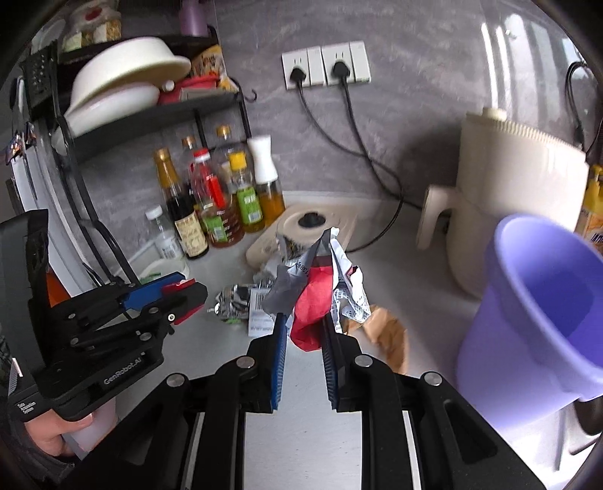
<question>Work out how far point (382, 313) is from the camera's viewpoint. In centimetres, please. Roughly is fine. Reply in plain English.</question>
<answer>From the look of it, point (382, 313) is 26 centimetres from the camera.</answer>
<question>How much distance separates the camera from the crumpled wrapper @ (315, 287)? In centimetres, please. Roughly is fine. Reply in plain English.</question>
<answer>The distance from the camera to the crumpled wrapper @ (315, 287) is 12 centimetres.</answer>
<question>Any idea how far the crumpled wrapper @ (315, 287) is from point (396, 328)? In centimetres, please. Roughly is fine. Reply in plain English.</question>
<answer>Measured point to point, the crumpled wrapper @ (315, 287) and point (396, 328) are 18 centimetres apart.</answer>
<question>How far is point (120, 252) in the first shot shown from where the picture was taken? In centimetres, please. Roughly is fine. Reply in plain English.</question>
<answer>The camera is separated from point (120, 252) in the first shot shown by 23 centimetres.</answer>
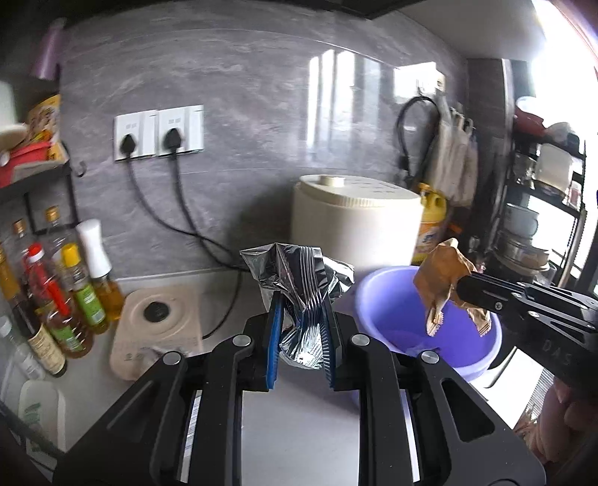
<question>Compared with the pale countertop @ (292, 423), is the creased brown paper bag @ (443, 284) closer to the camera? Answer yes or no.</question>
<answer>yes</answer>
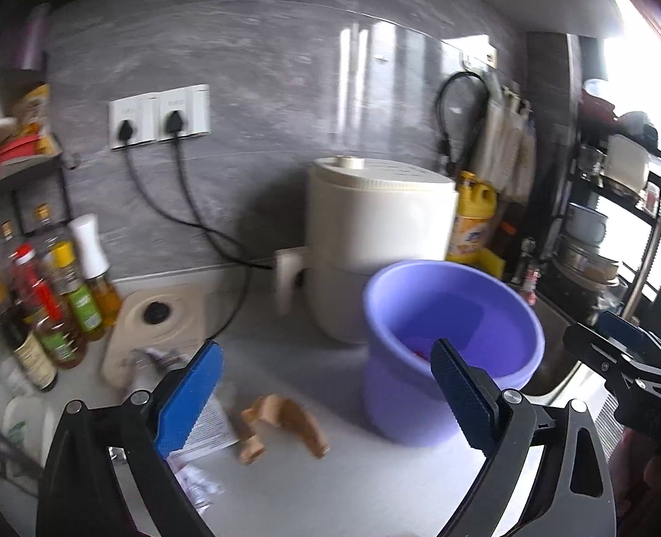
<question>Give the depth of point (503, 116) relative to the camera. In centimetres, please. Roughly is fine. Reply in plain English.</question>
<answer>In this image, the depth of point (503, 116) is roughly 48 centimetres.</answer>
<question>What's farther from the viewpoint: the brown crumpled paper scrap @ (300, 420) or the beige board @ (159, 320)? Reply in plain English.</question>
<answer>Of the brown crumpled paper scrap @ (300, 420) and the beige board @ (159, 320), the one farther from the camera is the beige board.</answer>
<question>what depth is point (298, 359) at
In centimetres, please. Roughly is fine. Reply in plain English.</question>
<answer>Measured from the camera, point (298, 359) is 38 centimetres away.</answer>
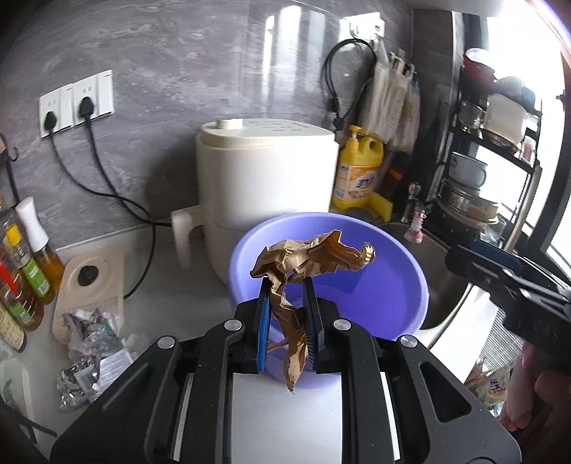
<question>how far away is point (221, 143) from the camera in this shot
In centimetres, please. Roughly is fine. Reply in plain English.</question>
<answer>Relative to the camera, point (221, 143) sits at a depth of 23 centimetres.</answer>
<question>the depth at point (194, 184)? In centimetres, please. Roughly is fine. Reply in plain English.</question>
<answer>The distance between the lens and point (194, 184) is 44 centimetres.</answer>
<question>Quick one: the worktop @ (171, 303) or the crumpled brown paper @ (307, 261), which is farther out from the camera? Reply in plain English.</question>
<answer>Comparing the worktop @ (171, 303) and the crumpled brown paper @ (307, 261), the more distant object is the worktop.</answer>
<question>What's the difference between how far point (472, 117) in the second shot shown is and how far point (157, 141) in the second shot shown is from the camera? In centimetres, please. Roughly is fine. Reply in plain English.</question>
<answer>Point (472, 117) in the second shot shown sits deeper in the scene than point (157, 141) in the second shot shown, by 24 centimetres.</answer>
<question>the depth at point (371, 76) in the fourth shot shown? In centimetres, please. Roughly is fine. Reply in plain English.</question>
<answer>The camera depth at point (371, 76) in the fourth shot shown is 45 centimetres.</answer>
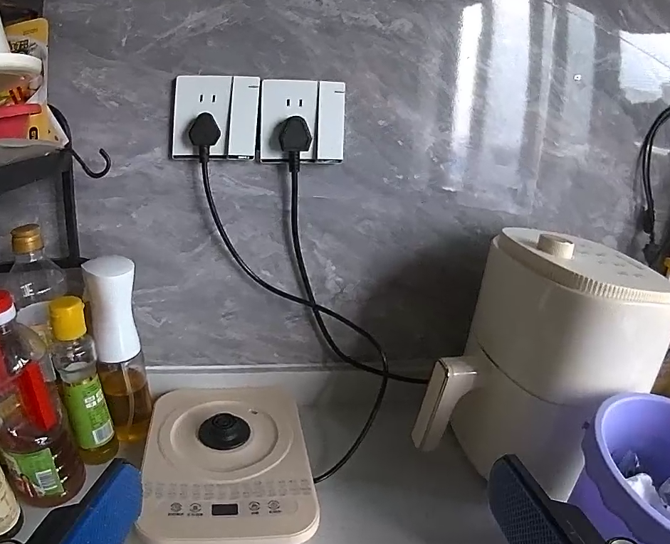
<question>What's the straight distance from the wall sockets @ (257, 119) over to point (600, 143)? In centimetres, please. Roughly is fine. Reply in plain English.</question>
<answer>The real-world distance between the wall sockets @ (257, 119) and point (600, 143) is approximately 46 centimetres.</answer>
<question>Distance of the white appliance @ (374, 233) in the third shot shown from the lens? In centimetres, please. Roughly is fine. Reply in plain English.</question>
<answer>The camera sees the white appliance @ (374, 233) in the third shot shown at a depth of 31 centimetres.</answer>
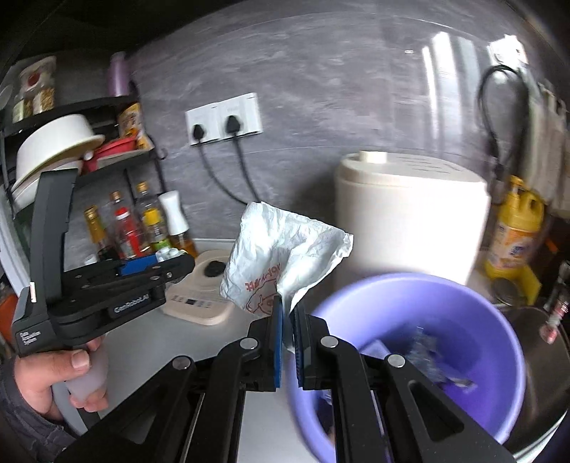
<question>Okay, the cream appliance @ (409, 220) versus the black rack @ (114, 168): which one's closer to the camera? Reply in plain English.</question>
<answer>Looking at the cream appliance @ (409, 220) and the black rack @ (114, 168), the camera sits closer to the cream appliance.</answer>
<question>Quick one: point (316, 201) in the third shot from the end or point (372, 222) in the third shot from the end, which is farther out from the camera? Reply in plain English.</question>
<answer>Out of point (372, 222) in the third shot from the end and point (316, 201) in the third shot from the end, the one further from the camera is point (372, 222) in the third shot from the end.</answer>
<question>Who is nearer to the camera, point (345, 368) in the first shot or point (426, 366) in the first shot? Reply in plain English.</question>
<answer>Point (345, 368) in the first shot and point (426, 366) in the first shot differ in depth, and the closer of them is point (345, 368) in the first shot.</answer>
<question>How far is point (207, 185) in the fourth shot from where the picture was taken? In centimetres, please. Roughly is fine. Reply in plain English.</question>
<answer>The range from the camera to point (207, 185) in the fourth shot is 28 centimetres.</answer>
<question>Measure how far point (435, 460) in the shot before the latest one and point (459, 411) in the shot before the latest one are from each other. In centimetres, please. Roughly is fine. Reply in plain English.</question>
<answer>Measured in 3D, the distance from point (435, 460) in the shot before the latest one to point (459, 411) in the shot before the latest one is 6 centimetres.</answer>
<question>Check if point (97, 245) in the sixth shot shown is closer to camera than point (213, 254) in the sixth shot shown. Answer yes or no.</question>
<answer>yes</answer>
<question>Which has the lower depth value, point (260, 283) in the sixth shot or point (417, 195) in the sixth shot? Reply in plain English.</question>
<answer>Measured from the camera, the closer of point (260, 283) in the sixth shot and point (417, 195) in the sixth shot is point (260, 283) in the sixth shot.</answer>
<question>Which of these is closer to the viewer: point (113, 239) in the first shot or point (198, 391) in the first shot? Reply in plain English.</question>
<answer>When point (113, 239) in the first shot and point (198, 391) in the first shot are compared by distance to the camera, the closer is point (198, 391) in the first shot.</answer>
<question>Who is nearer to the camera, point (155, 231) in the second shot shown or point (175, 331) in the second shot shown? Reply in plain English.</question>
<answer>Between point (175, 331) in the second shot shown and point (155, 231) in the second shot shown, the nearer to the camera turns out to be point (175, 331) in the second shot shown.</answer>
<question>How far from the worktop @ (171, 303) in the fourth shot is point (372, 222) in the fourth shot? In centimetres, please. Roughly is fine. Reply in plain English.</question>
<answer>From point (372, 222) in the fourth shot to the worktop @ (171, 303) in the fourth shot it is 52 centimetres.</answer>
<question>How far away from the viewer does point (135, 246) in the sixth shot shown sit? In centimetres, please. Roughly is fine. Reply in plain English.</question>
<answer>The z-distance from the camera to point (135, 246) in the sixth shot shown is 42 centimetres.</answer>
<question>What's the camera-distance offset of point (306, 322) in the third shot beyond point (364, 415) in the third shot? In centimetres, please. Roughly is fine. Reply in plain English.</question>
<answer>Measured from the camera, point (306, 322) in the third shot sits behind point (364, 415) in the third shot by 15 centimetres.</answer>
